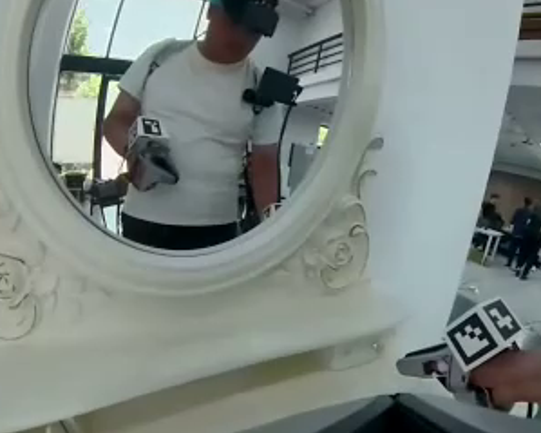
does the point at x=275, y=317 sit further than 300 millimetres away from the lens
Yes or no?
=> yes
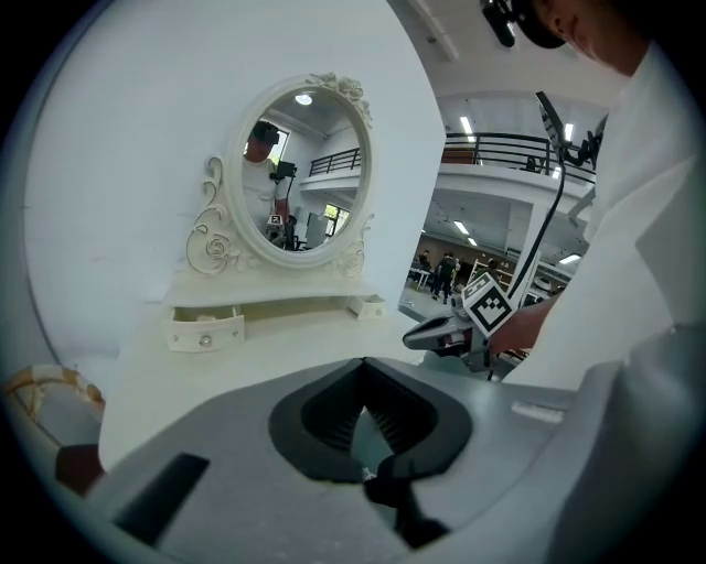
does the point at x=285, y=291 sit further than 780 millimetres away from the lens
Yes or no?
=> no
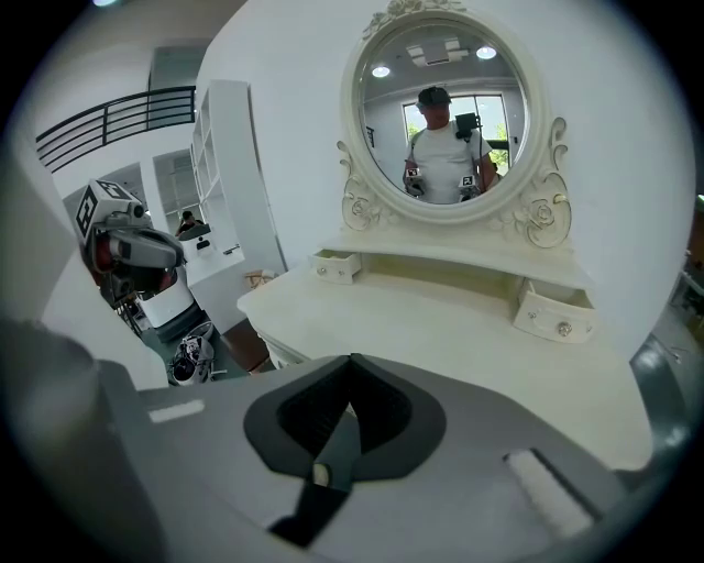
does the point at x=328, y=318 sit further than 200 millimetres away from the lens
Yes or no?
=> yes
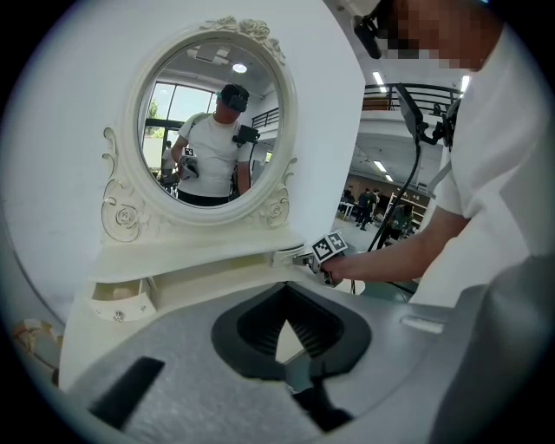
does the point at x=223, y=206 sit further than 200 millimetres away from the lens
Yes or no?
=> yes
